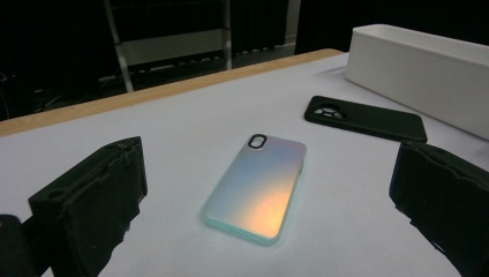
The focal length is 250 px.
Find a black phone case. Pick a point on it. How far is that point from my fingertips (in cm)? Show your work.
Where the fingertips would meet: pixel (265, 155), depth ≈ 11.4 cm
Black phone case: pixel (385, 124), depth ≈ 35.4 cm
Ahead = object depth - fingertip depth = 35.4 - 11.4 = 24.0 cm
Right of the fingertips ≈ 19.1 cm
Down from the fingertips ≈ -2.9 cm
Total distance = sqrt(ahead^2 + right^2 + down^2) = sqrt(24.0^2 + 19.1^2 + (-2.9)^2) = 30.8 cm
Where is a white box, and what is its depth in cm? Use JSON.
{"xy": [420, 67], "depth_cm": 37.4}
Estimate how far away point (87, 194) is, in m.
0.062
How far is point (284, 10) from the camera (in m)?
2.523
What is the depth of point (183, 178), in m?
0.274
